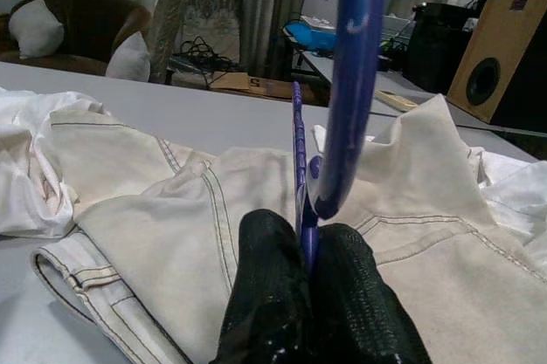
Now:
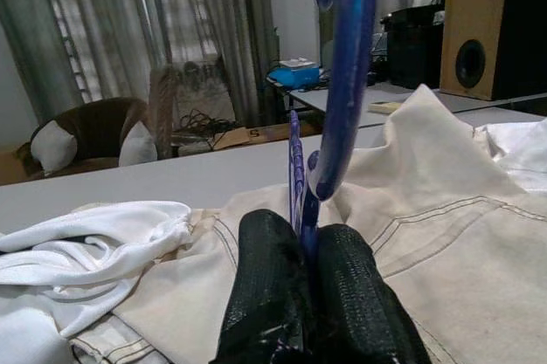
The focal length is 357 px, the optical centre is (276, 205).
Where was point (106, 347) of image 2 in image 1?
[74, 265]
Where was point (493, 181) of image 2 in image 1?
[472, 206]
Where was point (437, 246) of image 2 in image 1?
[406, 252]
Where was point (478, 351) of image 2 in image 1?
hidden
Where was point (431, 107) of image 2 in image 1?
[441, 120]
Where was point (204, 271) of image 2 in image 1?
[185, 216]
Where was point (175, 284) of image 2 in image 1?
[154, 221]
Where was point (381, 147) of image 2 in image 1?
[383, 144]
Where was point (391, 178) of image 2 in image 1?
[383, 176]
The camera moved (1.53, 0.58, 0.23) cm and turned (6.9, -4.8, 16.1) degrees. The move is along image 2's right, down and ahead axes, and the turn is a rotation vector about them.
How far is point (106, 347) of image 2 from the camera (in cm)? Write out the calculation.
In image 1: (74, 265)
Lens distortion: small
Corrected for the turn = (74, 265) rotated by (-6.9, 4.8, -16.1) degrees = (135, 356)
Disparity in x = 135 - 106 = 29 px
Pixels from centre = 135 - 276 = -141 px
Depth = (focal length · move right - pixels from centre · move ahead) / disparity = (357 · 1.53 - (-141) · 0.23) / 29 = (546.21 - (-32.43)) / 29 = 578.64 / 29 = 20.0 cm
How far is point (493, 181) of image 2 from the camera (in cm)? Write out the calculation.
In image 1: (472, 206)
Lens distortion: small
Corrected for the turn = (472, 206) rotated by (-6.9, 4.8, -16.1) degrees = (510, 188)
Disparity in x = 510 - 493 = 17 px
Pixels from centre = 510 - 276 = 234 px
Depth = (focal length · move right - pixels from centre · move ahead) / disparity = (357 · 1.53 - 234 · 0.23) / 17 = (546.21 - 53.82) / 17 = 492.39 / 17 = 29.0 cm
